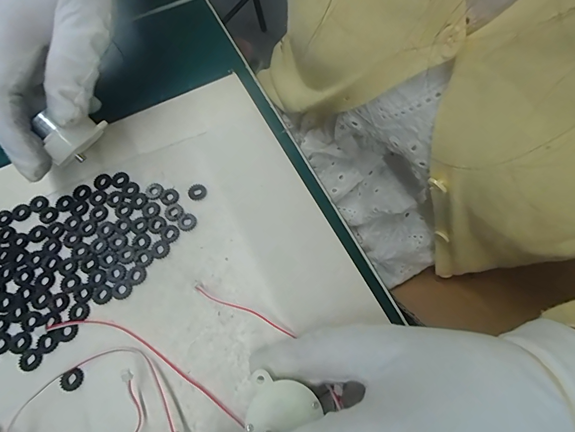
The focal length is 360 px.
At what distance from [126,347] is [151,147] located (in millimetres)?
124

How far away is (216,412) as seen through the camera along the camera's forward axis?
16.9 cm

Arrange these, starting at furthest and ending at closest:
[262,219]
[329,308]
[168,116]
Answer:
[168,116] > [262,219] > [329,308]

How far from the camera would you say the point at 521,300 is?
11.00 inches

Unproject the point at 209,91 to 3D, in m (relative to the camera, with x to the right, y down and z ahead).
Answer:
(-0.055, -0.089, 0.255)

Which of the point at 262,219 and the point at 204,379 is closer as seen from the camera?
the point at 204,379

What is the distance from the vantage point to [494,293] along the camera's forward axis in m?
0.294

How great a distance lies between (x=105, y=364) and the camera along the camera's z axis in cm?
18.2

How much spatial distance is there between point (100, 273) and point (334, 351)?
13.5 cm

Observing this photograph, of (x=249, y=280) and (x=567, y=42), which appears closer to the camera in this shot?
(x=567, y=42)

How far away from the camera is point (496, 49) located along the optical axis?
0.149m

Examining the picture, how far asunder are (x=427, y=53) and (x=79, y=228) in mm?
210

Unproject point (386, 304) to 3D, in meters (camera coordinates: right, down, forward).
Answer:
(0.051, 0.046, 0.184)

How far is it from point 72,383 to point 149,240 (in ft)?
0.260

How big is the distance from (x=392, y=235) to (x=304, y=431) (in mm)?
228

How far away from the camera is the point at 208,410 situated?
0.170 metres

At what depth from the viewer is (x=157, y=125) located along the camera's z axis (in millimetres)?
244

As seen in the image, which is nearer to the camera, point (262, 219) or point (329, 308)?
point (329, 308)

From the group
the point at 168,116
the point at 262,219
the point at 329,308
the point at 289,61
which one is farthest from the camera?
the point at 289,61

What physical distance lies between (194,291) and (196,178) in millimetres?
70

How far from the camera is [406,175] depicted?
298mm

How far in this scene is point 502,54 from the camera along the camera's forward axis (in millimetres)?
149

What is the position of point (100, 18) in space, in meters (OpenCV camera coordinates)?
(-0.103, -0.109, 0.197)
